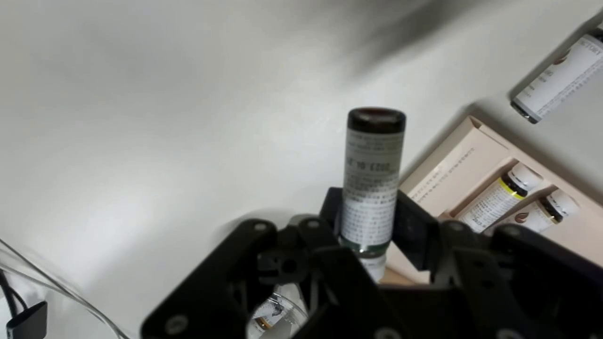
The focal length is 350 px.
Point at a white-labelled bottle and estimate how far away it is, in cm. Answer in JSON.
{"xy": [372, 188], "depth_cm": 14.1}
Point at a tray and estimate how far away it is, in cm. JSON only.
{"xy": [447, 174], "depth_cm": 27.3}
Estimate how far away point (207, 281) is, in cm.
9.4
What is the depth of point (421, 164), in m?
0.30
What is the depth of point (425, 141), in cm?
29.2
